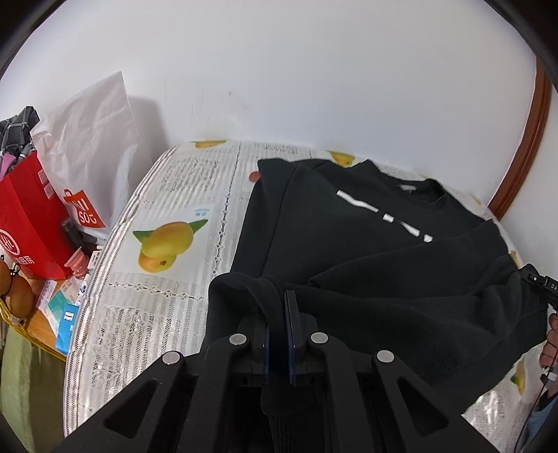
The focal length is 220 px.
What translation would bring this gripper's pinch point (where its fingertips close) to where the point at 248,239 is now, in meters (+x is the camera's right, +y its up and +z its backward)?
(-0.023, 0.037, -0.062)

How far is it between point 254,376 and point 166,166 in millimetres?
322

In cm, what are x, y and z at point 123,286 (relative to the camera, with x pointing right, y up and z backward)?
(-13.6, -4.1, -15.5)

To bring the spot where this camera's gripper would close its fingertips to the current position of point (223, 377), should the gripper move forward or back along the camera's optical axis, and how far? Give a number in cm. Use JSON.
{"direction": "back", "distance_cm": 7.6}

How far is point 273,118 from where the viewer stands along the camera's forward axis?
34.2 cm

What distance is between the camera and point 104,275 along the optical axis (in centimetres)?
16.0

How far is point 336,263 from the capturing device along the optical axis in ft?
0.55

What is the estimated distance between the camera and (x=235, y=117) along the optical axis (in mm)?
336

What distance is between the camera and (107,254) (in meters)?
0.18

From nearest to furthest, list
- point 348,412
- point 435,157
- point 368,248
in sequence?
point 348,412 < point 368,248 < point 435,157

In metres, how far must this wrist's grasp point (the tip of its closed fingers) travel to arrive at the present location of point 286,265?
0.04

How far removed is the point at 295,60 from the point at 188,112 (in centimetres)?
21.1

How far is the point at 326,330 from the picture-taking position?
0.404ft

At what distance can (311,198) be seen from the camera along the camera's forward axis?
8.49 inches

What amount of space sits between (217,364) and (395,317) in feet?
0.39

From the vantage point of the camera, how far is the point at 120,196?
30.5 centimetres

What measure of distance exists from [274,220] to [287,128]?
247 millimetres

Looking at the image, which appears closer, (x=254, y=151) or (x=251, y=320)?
(x=251, y=320)

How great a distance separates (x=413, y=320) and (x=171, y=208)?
0.851ft

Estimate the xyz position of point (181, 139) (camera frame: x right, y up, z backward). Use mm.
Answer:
(-184, 201, -358)

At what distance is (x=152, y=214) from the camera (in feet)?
0.71

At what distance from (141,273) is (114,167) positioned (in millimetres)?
245

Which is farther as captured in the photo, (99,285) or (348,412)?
(99,285)

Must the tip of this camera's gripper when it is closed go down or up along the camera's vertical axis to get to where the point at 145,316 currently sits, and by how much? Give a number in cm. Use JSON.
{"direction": "down", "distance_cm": 2.6}

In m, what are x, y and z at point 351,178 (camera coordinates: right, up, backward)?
(0.101, 0.082, -0.259)

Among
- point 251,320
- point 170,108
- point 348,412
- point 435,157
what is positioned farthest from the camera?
point 435,157

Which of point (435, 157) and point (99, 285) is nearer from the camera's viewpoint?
point (99, 285)
